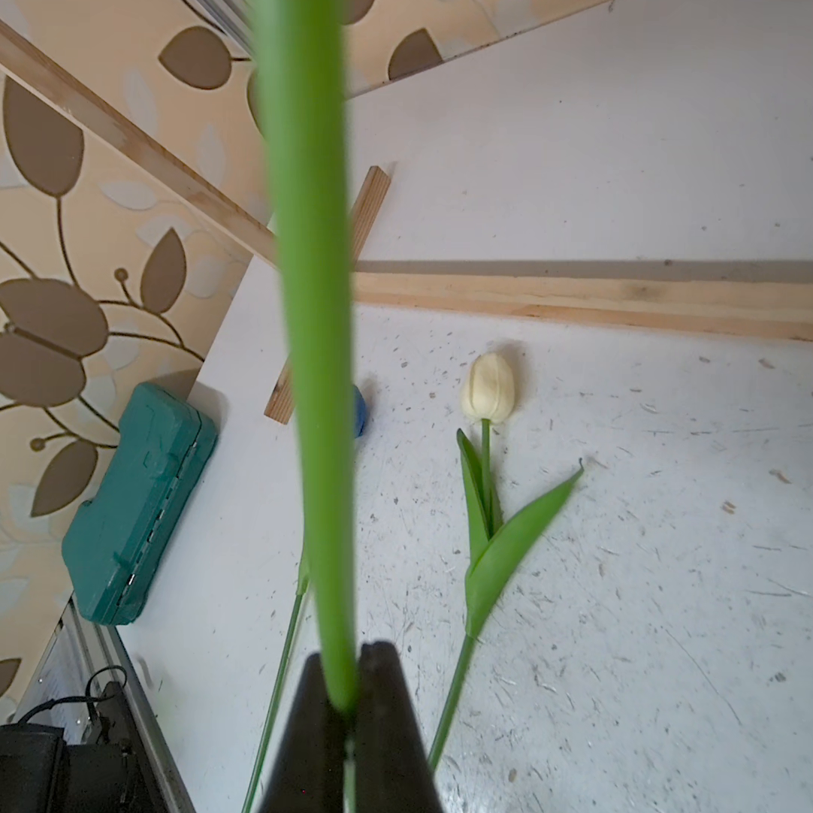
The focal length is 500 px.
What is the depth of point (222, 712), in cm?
43.1
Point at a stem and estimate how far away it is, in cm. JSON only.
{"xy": [468, 643], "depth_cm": 29.9}
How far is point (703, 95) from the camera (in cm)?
32.1
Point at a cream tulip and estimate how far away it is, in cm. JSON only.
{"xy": [488, 393], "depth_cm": 31.9}
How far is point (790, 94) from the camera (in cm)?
28.5
